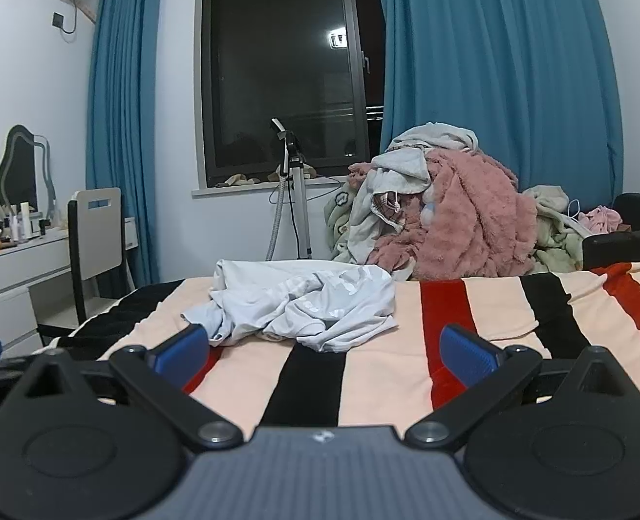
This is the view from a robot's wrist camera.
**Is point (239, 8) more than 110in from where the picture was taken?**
no

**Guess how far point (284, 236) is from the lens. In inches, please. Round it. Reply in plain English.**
Point (284, 236) lies at roughly 68in from the camera.

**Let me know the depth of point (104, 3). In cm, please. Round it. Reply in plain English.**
The distance between the lens and point (104, 3) is 155cm.

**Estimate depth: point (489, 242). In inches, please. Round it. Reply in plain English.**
Point (489, 242) is at a depth of 45in.

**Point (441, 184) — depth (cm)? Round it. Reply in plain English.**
Looking through the camera, point (441, 184) is about 118cm away.

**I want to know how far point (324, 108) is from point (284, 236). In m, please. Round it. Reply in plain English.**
The distance from point (324, 108) to point (284, 236) is 0.72m.

